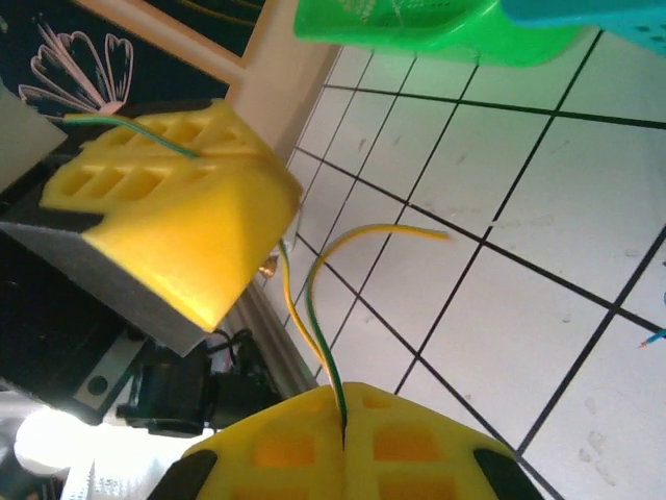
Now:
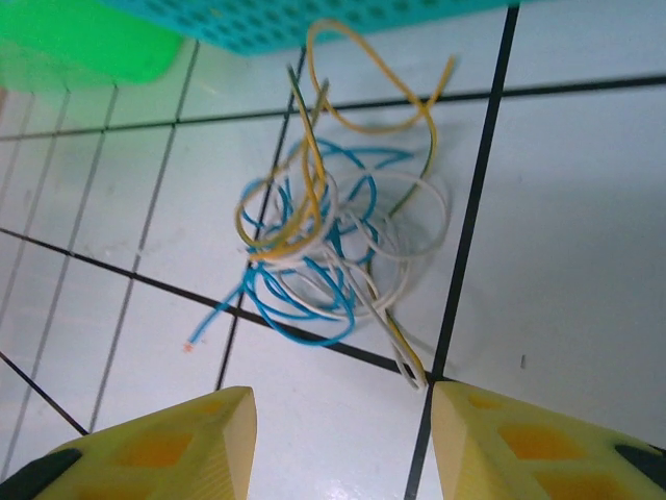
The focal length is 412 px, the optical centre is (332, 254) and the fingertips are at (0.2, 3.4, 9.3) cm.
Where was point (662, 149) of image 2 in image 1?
out of view
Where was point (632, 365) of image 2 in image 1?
out of view
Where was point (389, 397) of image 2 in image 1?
out of view
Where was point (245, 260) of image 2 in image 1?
[635, 266]
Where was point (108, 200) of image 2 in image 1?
[458, 168]
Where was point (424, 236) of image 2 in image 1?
out of view
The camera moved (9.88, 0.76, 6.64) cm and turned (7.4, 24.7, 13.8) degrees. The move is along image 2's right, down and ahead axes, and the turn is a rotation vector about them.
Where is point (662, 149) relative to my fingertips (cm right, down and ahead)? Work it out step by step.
Match in image 1: out of view, so can't triangulate
Estimated depth ~ 11.2 cm
Right of the camera = (x - centre x) * depth / focal length = (662 - 332) * 11.2 / 412 = 9.0 cm
Down from the camera = (y - centre y) * depth / focal length = (149 - 254) * 11.2 / 412 = -2.9 cm
From the fingertips = (right, down, depth) - fingertips = (9.0, -2.9, 11.2) - (0.2, 3.4, 9.3) = (8.8, -6.3, 1.9) cm
Would the fingertips close on that exact spot? no
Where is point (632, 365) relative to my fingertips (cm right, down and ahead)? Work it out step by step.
Match in image 1: out of view, so can't triangulate
Estimated depth ~ 10.6 cm
Right of the camera = (x - centre x) * depth / focal length = (632 - 332) * 10.6 / 412 = 7.7 cm
Down from the camera = (y - centre y) * depth / focal length = (365 - 254) * 10.6 / 412 = 2.9 cm
From the fingertips = (right, down, depth) - fingertips = (7.7, 2.9, 10.6) - (0.2, 3.4, 9.3) = (7.5, -0.5, 1.3) cm
Would the fingertips close on that exact spot? no
